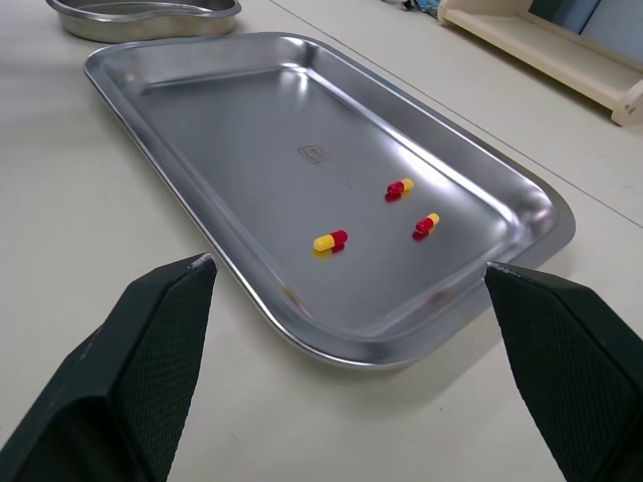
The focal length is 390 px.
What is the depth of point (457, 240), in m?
0.24
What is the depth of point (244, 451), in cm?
13.7
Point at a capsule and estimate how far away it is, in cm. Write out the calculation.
Pixel: (327, 241)
Opposite edges: (313, 246), (347, 235)
Size in pixels = sqrt((347 - 313)^2 + (246 - 235)^2) = 36 px
Actual size ≈ 2.0 cm
Depth = focal length * actual size / size in pixels = 390 * 2.0 / 36 = 21.7 cm
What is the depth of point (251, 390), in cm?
15.3
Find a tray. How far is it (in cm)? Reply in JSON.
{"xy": [279, 141], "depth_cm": 27.8}
